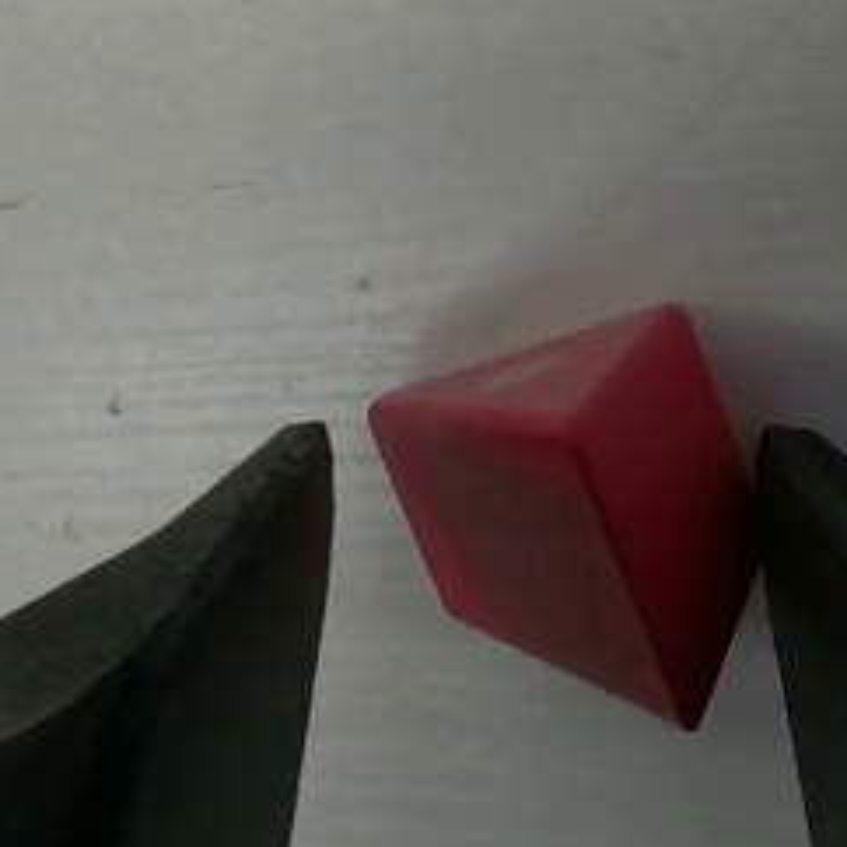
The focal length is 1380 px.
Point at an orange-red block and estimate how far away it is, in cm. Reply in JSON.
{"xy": [568, 470], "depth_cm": 12.0}
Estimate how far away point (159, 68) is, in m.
0.162
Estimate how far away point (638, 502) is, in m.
0.124
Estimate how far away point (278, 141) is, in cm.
15.9
